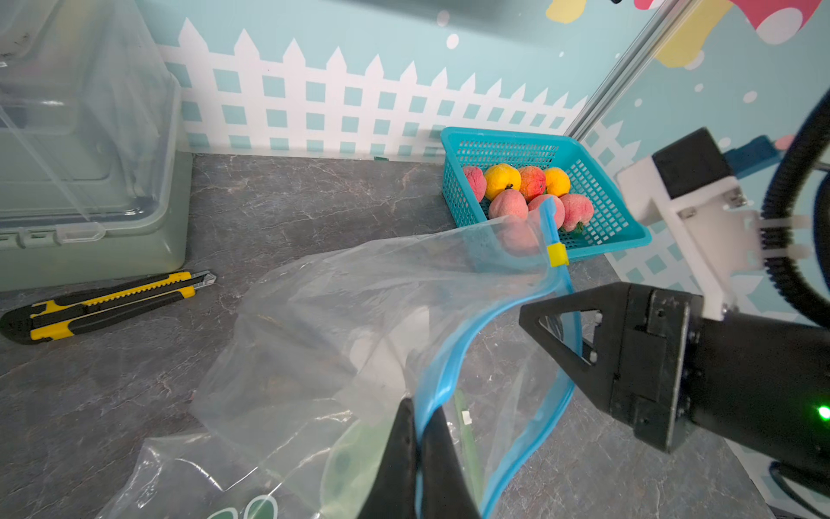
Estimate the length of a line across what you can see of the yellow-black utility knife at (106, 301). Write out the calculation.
True span ≈ 3.8 cm
Opposite edges: (103, 288), (112, 324)
Span in pixels = √((112 − 103)² + (324 − 288)²) = 37 px
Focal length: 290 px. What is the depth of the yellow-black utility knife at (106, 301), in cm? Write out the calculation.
Distance = focal length × true span ÷ span in pixels = 290 × 3.8 ÷ 37 = 29.8 cm
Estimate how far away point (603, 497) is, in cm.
36.2
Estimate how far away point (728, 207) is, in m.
0.143
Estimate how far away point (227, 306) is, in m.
0.343
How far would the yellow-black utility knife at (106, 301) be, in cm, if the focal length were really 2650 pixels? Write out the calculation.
Distance = focal length × true span ÷ span in pixels = 2650 × 3.8 ÷ 37 = 272.2 cm
